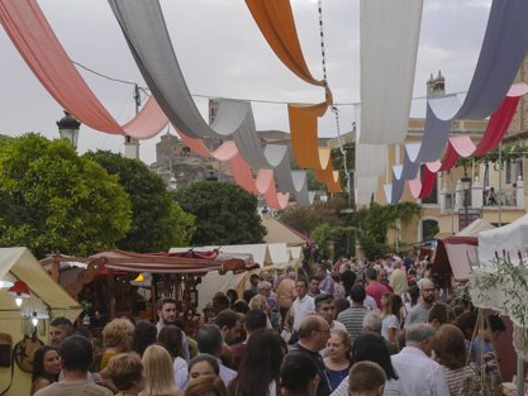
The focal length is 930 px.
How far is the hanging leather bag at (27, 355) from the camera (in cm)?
828.1
